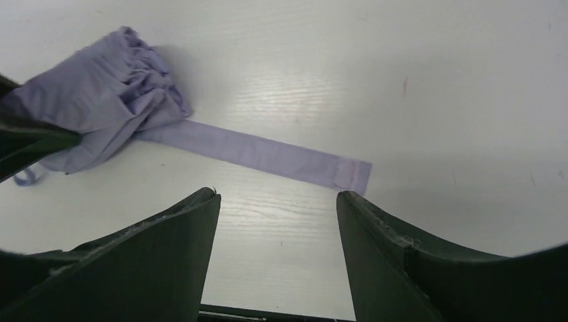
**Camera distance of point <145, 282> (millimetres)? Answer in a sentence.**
The distance from the camera to point <145, 282> is 71 mm.

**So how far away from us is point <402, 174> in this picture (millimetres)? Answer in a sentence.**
The depth of point <402, 174> is 247 mm.

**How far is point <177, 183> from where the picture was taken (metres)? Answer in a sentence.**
Point <177, 183> has a depth from the camera of 0.292 m.

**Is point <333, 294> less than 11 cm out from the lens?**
No

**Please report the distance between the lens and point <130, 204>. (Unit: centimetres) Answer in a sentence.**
The depth of point <130, 204> is 30.6 cm.

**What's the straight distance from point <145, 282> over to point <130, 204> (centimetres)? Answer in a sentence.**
Measured in 3D, the distance from point <145, 282> to point <130, 204> is 26.8 cm.

